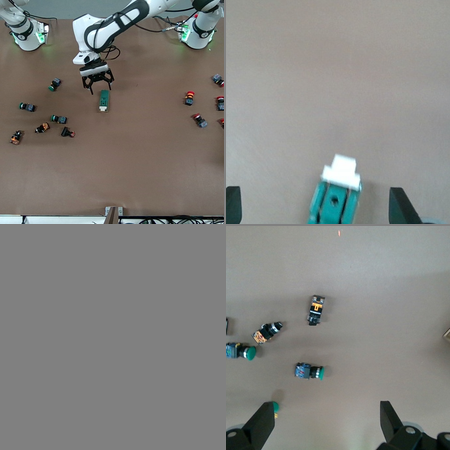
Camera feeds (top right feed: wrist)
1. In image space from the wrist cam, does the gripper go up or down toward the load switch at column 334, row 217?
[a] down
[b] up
[a] down
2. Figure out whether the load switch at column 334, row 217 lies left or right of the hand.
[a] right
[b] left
[a] right
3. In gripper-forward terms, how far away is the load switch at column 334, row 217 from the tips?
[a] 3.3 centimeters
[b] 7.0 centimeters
[b] 7.0 centimeters
